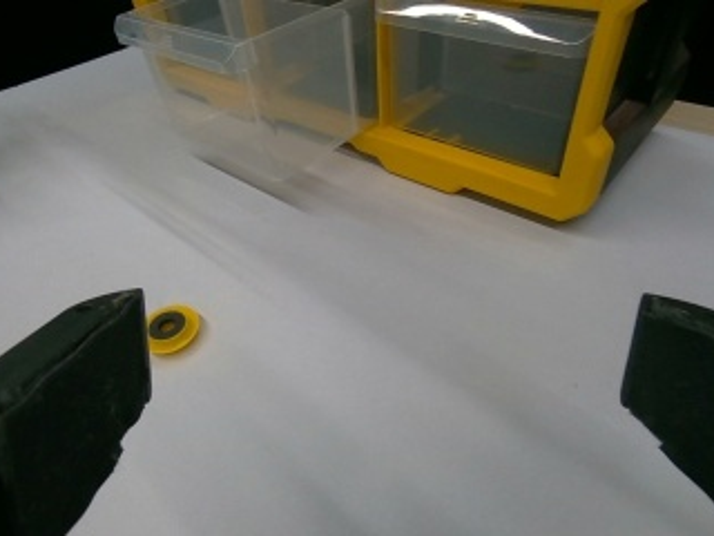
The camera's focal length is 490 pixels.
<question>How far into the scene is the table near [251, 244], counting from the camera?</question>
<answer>277 millimetres</answer>
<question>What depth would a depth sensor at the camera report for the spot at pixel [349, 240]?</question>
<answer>273 millimetres</answer>
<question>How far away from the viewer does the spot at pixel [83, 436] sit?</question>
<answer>67 millimetres</answer>
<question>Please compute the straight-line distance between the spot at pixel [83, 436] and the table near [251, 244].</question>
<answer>214 millimetres</answer>
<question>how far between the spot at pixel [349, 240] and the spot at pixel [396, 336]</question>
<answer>74 millimetres</answer>
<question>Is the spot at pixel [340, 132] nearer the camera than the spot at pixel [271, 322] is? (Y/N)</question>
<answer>N</answer>
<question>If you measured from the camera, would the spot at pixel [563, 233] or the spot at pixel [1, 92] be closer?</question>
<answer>the spot at pixel [563, 233]</answer>
